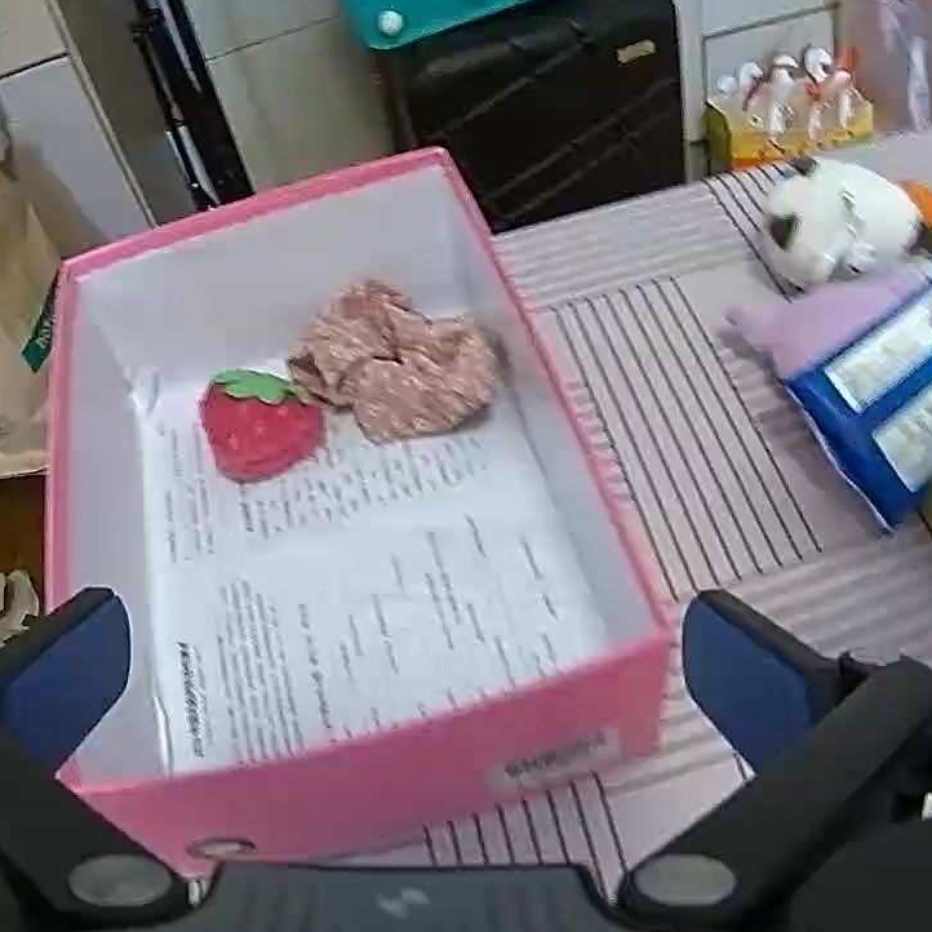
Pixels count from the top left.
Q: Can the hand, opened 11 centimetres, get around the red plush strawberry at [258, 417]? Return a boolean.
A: true
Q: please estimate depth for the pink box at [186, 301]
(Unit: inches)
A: approx. 19.9 inches
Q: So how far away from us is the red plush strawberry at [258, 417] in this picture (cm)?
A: approx. 47.7 centimetres
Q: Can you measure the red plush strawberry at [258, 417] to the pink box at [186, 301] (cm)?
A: approx. 8.0 centimetres
